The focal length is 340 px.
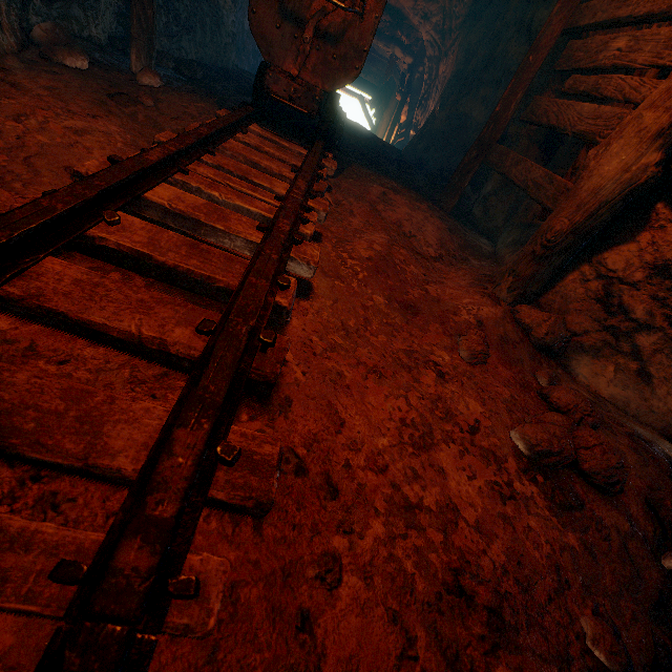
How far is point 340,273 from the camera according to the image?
2.25 m

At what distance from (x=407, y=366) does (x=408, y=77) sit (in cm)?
1275

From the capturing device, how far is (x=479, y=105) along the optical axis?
6.31 meters

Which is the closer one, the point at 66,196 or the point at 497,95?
the point at 66,196

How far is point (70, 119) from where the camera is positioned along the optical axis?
2.26 m

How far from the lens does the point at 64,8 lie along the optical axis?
12.3 feet

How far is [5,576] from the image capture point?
563mm

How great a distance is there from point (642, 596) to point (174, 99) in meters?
4.98

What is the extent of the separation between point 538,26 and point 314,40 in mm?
4598

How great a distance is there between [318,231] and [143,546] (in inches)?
95.9

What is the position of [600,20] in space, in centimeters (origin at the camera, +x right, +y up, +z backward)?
(238, 284, -302)

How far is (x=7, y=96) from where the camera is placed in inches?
82.5

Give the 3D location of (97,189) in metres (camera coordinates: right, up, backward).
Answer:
(-0.92, 0.56, -1.29)

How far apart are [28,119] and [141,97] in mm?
1537

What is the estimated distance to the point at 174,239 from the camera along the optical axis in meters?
1.41

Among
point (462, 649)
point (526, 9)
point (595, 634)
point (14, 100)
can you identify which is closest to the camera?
point (462, 649)

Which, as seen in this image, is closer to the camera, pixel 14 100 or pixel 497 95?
pixel 14 100

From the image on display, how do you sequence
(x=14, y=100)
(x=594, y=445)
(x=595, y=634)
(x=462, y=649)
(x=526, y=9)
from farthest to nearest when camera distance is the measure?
(x=526, y=9)
(x=14, y=100)
(x=594, y=445)
(x=595, y=634)
(x=462, y=649)

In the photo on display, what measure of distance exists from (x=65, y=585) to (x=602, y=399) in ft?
9.51

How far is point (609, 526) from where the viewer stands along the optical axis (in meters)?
1.40

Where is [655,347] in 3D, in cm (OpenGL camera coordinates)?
(205, -7, -216)

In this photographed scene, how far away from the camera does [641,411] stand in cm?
217

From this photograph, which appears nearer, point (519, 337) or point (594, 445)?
point (594, 445)
